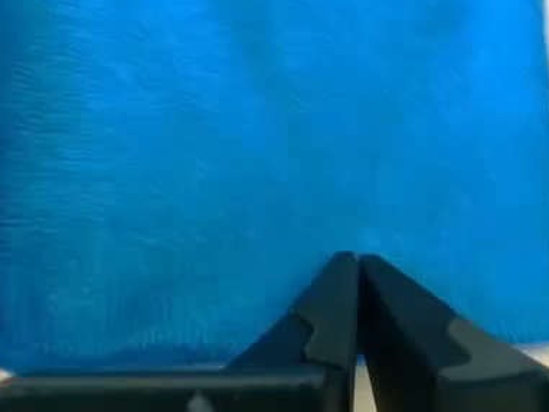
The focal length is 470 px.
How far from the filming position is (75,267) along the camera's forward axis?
0.097 m

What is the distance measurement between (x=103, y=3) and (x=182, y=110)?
27mm

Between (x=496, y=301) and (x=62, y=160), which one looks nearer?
(x=62, y=160)

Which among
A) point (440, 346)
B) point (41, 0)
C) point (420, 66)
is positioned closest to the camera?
point (440, 346)

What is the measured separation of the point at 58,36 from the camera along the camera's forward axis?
9.8 cm

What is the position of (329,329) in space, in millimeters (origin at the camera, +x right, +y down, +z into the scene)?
(8, 18, 69)

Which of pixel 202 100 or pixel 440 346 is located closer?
pixel 440 346

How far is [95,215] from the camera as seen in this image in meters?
0.098

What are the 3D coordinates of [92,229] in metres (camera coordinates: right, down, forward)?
(-0.037, 0.005, 0.098)

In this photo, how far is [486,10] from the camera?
0.406 feet

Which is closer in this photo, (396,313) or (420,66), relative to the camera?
(396,313)

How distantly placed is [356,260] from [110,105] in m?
0.061

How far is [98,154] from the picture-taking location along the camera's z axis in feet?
0.325

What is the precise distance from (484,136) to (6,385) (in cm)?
12.0

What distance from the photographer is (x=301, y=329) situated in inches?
2.72

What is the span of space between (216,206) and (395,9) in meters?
0.069

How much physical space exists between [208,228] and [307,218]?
0.023 m

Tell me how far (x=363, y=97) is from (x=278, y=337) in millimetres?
70

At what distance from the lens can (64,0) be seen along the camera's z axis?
0.098 meters

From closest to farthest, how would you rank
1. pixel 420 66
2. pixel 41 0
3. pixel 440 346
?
1. pixel 440 346
2. pixel 41 0
3. pixel 420 66

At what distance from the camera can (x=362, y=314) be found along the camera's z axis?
3.54 inches

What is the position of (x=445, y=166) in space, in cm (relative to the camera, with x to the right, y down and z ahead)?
(4.5, -1.0, 11.9)

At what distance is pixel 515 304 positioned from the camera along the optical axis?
122 mm
